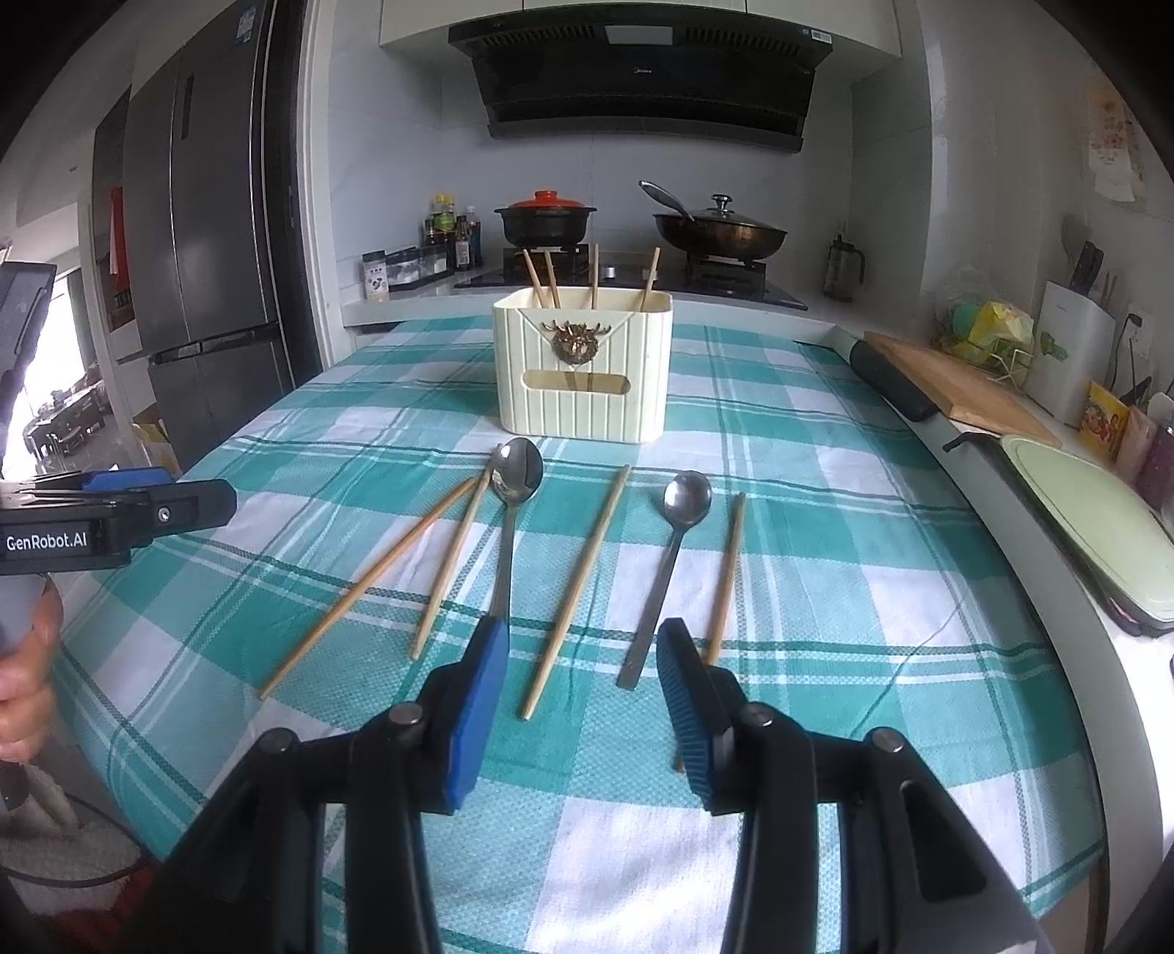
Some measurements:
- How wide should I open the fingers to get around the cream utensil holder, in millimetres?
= 158
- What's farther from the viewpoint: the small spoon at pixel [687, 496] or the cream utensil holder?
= cream utensil holder
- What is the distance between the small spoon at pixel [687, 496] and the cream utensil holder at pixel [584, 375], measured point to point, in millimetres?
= 146
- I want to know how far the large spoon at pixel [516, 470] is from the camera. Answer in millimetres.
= 354
